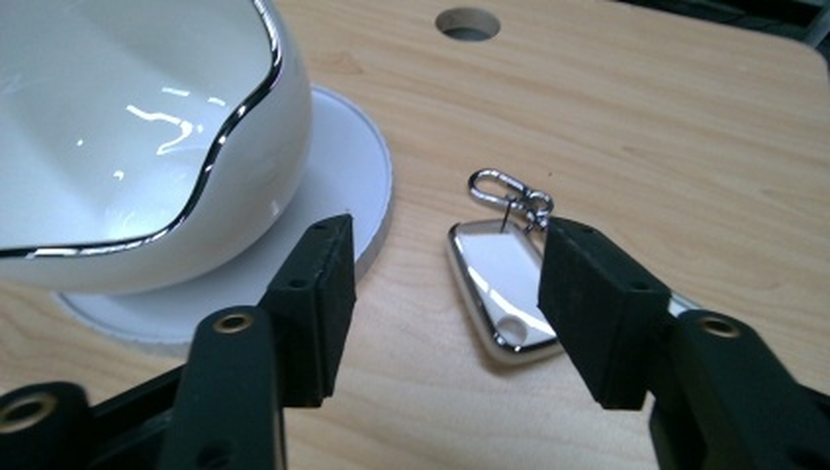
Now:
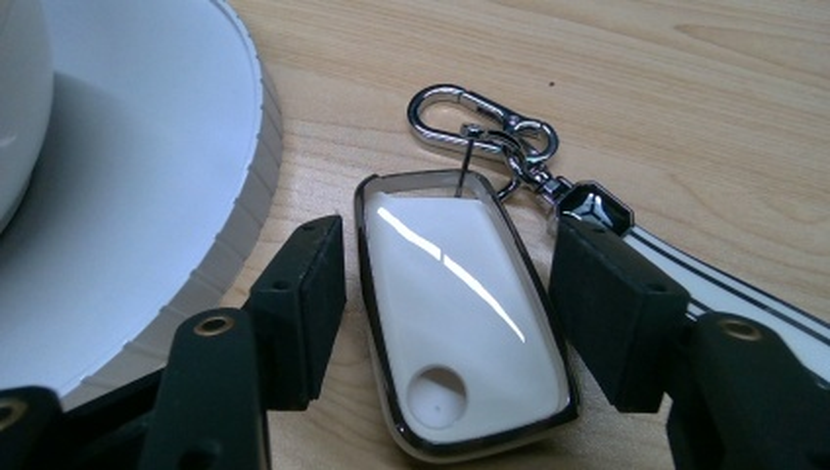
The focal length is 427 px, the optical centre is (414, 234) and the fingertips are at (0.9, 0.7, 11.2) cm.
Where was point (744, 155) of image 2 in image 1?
[657, 221]
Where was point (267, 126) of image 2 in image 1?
[393, 184]
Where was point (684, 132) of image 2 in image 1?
[624, 206]
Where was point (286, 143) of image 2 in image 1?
[398, 195]
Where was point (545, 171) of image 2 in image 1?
[545, 220]
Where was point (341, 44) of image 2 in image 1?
[427, 141]
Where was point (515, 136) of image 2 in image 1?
[530, 200]
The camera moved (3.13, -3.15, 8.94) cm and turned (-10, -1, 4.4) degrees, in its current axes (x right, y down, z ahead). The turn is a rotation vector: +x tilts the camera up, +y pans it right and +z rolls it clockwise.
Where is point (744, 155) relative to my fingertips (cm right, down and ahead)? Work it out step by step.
In image 1: (657, 221)
Lens distortion: small
Corrected for the turn = (657, 221) rotated by (10, 1, -4.4) degrees = (669, 125)
Disparity in x = 669 - 744 = -75 px
Pixels from centre = 669 - 414 = 255 px
Depth = (focal length * move right - pixels from centre * move ahead) / disparity = (427 * 3.13 - 255 * 8.94) / (-75) = (1336.51 - 2279.7) / (-75) = -943.19 / (-75) = 12.6 cm
Right of the camera = (x - centre x) * depth / focal length = (744 - 414) * 12.6 / 427 = 9.7 cm
Down from the camera = (y - centre y) * depth / focal length = (155 - 234) * 12.6 / 427 = -2.3 cm
Offset = (right, down, depth) - fingertips = (9.7, -2.3, 12.6) - (0.9, 0.7, 11.2) = (8.8, -3.0, 1.4) cm
Between the fingers? no
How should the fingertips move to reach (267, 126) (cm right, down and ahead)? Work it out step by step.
In image 1: (393, 184)
Lens distortion: small
Corrected for the turn = (393, 184) rotated by (10, 1, -4.4) degrees = (393, 108)
Disparity in x = 393 - 267 = 126 px
Pixels from centre = 393 - 414 = -21 px
Depth = (focal length * move right - pixels from centre * move ahead) / disparity = (427 * 3.13 - (-21) * 8.94) / 126 = (1336.51 - (-187.74)) / 126 = 1524.25 / 126 = 12.1 cm
Right of the camera = (x - centre x) * depth / focal length = (267 - 414) * 12.1 / 427 = -4.2 cm
Down from the camera = (y - centre y) * depth / focal length = (126 - 234) * 12.1 / 427 = -3.1 cm
Offset = (right, down, depth) - fingertips = (-4.2, -3.1, 12.1) - (0.9, 0.7, 11.2) = (-5.1, -3.8, 0.9) cm
Between the fingers? no
